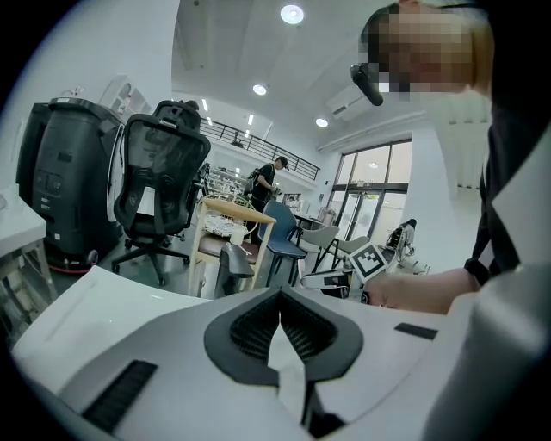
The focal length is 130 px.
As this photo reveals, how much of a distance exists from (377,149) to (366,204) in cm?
227.3

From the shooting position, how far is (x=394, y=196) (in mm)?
3129

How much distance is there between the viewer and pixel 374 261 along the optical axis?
0.229 m

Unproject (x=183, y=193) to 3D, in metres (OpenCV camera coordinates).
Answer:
(-0.599, -0.191, 0.720)

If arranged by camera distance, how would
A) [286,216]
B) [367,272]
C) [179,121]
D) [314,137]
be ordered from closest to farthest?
[367,272], [179,121], [286,216], [314,137]

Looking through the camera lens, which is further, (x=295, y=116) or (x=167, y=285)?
(x=295, y=116)

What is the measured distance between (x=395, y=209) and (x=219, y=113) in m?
7.783

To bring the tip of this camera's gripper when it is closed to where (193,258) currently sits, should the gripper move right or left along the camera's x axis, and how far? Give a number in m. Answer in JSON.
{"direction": "left", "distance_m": 0.443}

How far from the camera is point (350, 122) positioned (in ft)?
13.734

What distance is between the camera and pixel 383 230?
325.6 centimetres

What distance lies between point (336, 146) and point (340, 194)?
2275 millimetres

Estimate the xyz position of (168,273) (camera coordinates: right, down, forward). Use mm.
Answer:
(-875, 405, 827)

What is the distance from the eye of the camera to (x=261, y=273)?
4.548ft

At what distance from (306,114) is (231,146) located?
353.8cm

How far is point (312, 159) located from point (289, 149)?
4.110ft

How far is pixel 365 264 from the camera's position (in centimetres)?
23.2

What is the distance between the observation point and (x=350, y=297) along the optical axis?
0.239 m

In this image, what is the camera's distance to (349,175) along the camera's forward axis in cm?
500.1

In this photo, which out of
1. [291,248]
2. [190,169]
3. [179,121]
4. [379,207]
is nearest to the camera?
[179,121]

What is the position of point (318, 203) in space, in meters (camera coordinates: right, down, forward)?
(1.939, -0.922, 6.001)

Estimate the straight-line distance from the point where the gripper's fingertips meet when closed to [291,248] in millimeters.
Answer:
1160

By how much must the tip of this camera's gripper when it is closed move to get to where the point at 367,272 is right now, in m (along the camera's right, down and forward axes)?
(0.174, 0.047, 0.115)

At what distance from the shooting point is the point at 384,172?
349.5cm

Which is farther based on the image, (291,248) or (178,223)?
(291,248)

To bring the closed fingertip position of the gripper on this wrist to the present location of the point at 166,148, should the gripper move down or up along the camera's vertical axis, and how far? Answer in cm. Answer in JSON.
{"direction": "up", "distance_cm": 46.7}

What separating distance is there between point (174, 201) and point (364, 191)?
5287mm

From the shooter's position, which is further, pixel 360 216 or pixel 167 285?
pixel 360 216
